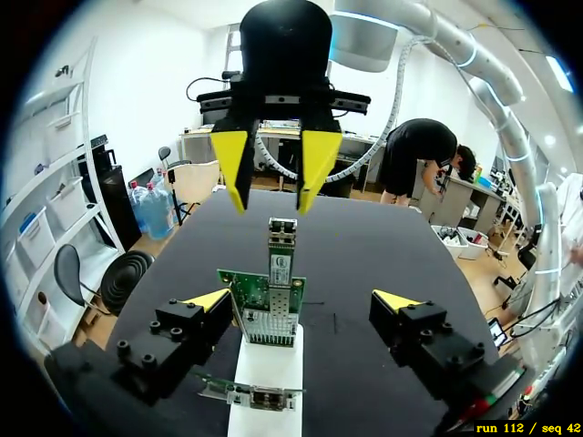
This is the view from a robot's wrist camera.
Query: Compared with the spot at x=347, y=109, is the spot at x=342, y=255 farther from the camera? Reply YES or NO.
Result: YES
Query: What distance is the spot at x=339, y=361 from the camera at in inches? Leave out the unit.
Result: 7.7
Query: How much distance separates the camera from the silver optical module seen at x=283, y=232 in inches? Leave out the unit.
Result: 4.6
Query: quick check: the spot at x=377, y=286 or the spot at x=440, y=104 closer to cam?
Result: spot at x=377, y=286
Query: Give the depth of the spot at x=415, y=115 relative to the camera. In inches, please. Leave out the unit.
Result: 89.2
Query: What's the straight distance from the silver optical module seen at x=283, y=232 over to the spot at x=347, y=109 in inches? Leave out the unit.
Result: 4.3
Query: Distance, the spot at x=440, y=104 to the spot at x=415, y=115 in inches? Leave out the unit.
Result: 22.3
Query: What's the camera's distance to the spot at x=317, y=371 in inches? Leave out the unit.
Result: 7.3
